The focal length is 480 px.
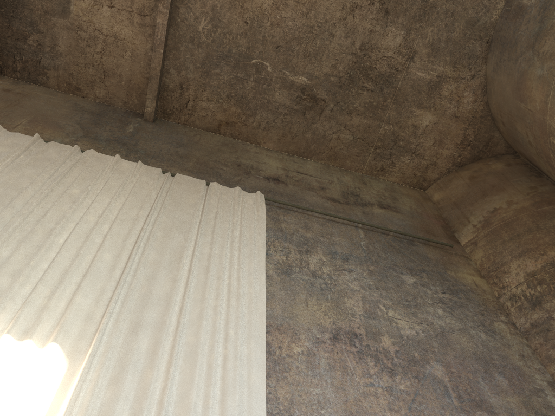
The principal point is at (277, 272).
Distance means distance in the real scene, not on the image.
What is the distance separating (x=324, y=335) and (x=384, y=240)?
3.23 metres

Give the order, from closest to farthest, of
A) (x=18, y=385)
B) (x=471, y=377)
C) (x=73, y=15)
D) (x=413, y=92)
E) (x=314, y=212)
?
(x=18, y=385) → (x=471, y=377) → (x=314, y=212) → (x=73, y=15) → (x=413, y=92)

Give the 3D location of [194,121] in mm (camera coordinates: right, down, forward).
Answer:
(-1760, -3224, 10144)

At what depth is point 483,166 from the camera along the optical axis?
1052 cm

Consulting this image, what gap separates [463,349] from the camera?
6215mm

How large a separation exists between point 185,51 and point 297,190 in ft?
11.8

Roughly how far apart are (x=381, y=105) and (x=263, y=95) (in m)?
2.49

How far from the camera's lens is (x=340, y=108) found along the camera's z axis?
1008 cm

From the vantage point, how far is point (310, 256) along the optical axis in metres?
7.08

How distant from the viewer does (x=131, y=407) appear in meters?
3.90

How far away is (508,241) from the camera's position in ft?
27.4

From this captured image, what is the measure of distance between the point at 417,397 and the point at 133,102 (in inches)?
321

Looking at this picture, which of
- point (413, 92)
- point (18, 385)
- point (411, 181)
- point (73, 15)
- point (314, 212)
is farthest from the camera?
point (411, 181)

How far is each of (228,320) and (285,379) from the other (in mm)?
870

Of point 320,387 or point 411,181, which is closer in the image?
point 320,387

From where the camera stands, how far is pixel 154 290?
16.9ft

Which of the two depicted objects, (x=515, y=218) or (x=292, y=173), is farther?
(x=292, y=173)

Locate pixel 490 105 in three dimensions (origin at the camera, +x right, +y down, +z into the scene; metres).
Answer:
(4.48, -3.51, 10.03)

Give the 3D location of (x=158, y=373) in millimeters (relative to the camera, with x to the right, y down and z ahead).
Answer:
(-1057, 899, 4231)

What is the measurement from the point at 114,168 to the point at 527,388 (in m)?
6.51

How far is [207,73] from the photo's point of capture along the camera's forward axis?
31.6 ft

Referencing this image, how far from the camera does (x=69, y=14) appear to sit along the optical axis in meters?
8.98

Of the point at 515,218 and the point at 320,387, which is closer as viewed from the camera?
the point at 320,387
